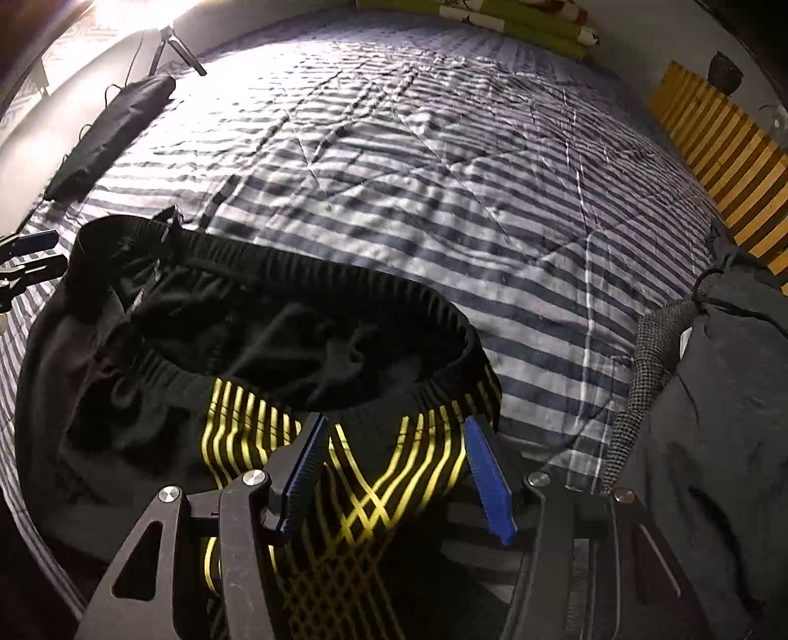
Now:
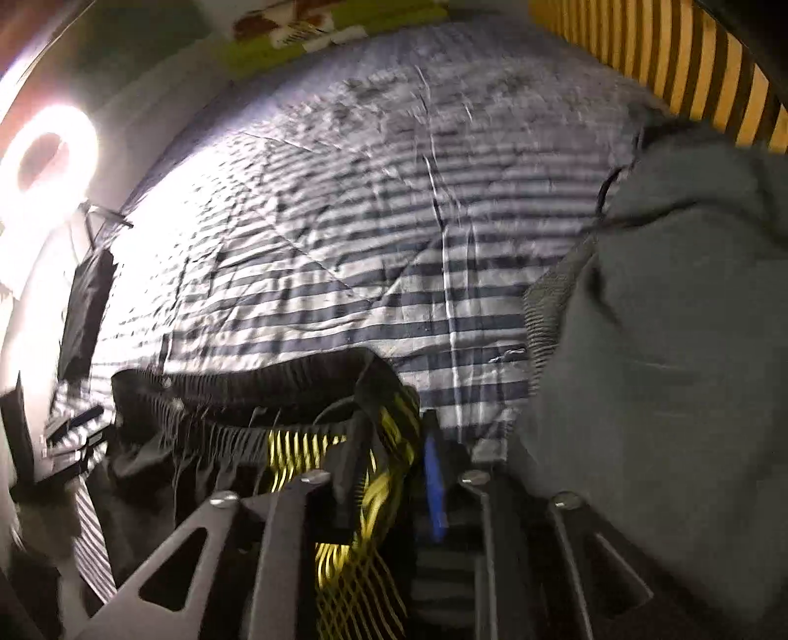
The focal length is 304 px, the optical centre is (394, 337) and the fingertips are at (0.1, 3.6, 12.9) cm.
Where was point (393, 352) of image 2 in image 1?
[544, 312]
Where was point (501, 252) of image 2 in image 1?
[624, 278]
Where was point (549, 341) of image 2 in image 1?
[658, 360]
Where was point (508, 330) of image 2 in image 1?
[623, 339]
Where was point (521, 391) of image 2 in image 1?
[624, 391]
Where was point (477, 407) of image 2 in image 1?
[596, 390]
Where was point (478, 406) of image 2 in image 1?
[596, 390]
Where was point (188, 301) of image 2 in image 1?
[280, 155]
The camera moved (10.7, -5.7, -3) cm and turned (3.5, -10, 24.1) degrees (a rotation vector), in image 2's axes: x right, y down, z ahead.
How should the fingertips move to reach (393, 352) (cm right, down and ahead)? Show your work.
In image 1: (544, 312)
Lens distortion: small
Without the rotation = (544, 312) rotated by (-3.5, 10, -24.1) degrees = (591, 252)
Parallax in x = 591 - 393 = 198 px
Pixels from centre = 591 - 394 = 197 px
Depth = (focal length * move right - pixels from centre * move ahead) / parallax = (304 * 10.7 - 197 * (-3)) / 198 = (3252.8 - (-591)) / 198 = 3843.8 / 198 = 19.4 cm
Right of the camera = (x - centre x) * depth / focal length = (393 - 394) * 19.4 / 304 = -0.1 cm
Down from the camera = (y - centre y) * depth / focal length = (352 - 337) * 19.4 / 304 = 1.0 cm
Offset = (right, down, depth) - fingertips = (-0.1, 1.0, 19.4) - (0.1, 3.6, 12.9) = (-0.2, -2.6, 6.5) cm
If I closed now, would that point be between the fingertips? no
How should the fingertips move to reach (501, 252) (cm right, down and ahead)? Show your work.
In image 1: (624, 278)
Lens distortion: too large to triangulate
Estimated depth ~ 19.0 cm
Right of the camera ~ 7.2 cm
Down from the camera ~ -5.7 cm
Offset = (right, down, depth) - fingertips = (7.2, -5.7, 19.0) - (0.1, 3.6, 12.9) = (7.1, -9.3, 6.1) cm
If I closed now, would that point be between the fingertips? no
